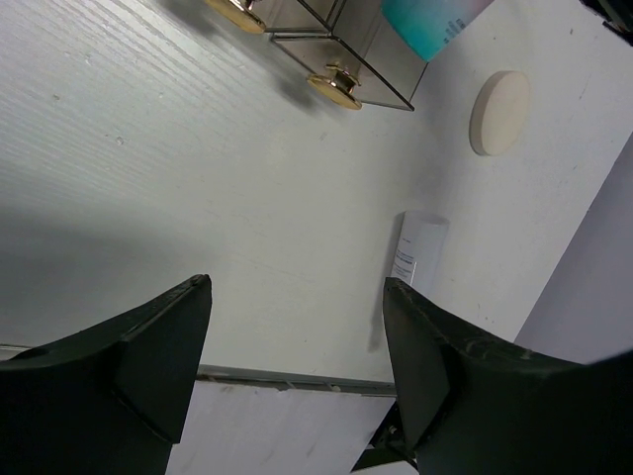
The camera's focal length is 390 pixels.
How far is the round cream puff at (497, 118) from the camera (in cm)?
38.1
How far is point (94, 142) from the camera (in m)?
0.21
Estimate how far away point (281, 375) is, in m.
0.37
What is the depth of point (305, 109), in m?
0.28
